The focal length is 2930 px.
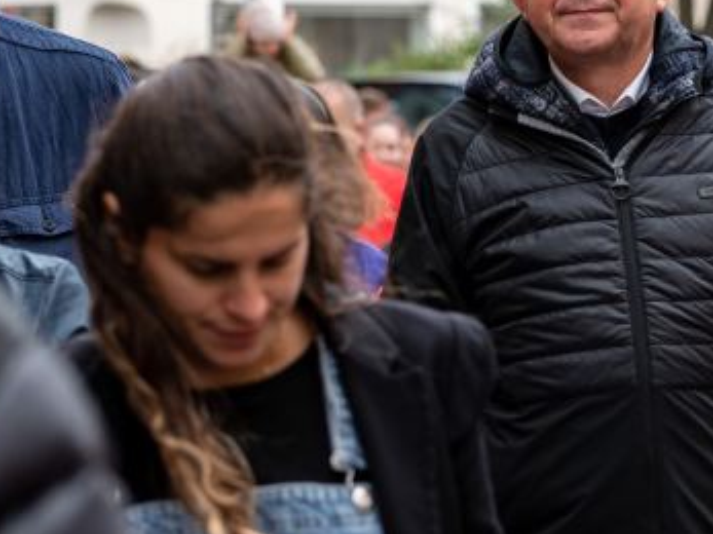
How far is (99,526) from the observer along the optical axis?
81.2 inches

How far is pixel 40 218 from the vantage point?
18.1ft

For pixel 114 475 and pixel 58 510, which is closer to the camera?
pixel 58 510

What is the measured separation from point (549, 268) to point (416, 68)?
35.9 m

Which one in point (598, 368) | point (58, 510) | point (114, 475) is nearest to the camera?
point (58, 510)

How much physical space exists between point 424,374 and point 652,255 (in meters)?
1.68

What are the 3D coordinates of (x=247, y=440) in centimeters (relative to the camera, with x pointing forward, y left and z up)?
(357, 13, -21)

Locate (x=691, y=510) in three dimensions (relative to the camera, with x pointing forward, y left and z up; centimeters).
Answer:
(514, -59, -43)

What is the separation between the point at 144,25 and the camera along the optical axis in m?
43.6

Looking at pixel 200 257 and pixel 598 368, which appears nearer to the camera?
pixel 200 257

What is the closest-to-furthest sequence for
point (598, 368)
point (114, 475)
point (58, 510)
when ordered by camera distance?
point (58, 510)
point (114, 475)
point (598, 368)

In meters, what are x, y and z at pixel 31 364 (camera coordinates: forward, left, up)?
(2.07, 0.23, -0.07)

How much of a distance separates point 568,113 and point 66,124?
3.31 feet

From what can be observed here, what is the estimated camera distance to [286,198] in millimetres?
3548

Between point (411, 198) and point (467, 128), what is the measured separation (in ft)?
0.55

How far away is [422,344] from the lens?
364cm

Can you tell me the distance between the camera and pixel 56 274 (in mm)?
4692

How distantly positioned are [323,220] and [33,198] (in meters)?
1.91

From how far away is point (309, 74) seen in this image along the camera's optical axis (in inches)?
492

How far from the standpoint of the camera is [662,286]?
519cm

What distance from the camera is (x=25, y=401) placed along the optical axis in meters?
2.04

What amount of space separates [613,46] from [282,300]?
1.94m
